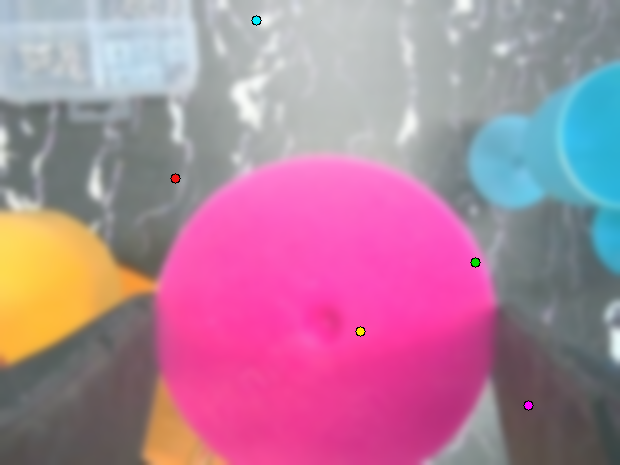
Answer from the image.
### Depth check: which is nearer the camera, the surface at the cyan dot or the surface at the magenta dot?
surface at the magenta dot

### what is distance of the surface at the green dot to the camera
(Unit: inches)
5.3

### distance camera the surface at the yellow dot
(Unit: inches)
5.4

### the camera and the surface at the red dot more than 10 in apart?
Yes

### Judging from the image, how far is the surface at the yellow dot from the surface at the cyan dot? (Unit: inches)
15.9

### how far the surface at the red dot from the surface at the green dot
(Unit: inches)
15.1

